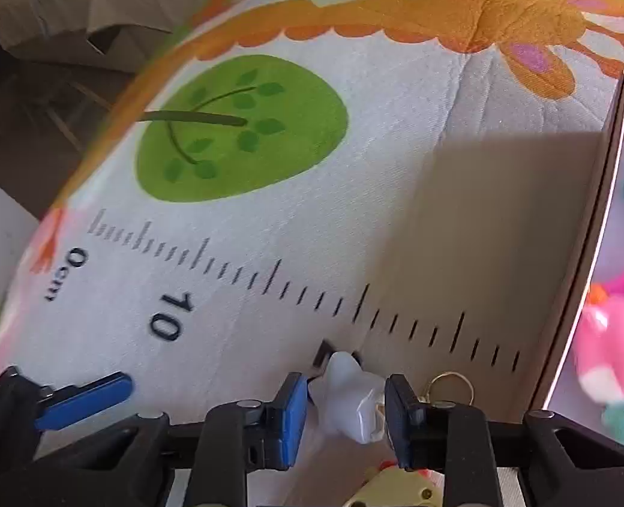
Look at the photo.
pink-white toy pixel = (615, 347)
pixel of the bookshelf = no bookshelf in this image
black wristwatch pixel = not visible
point (609, 148)–point (87, 290) distance (cm) = 30.8
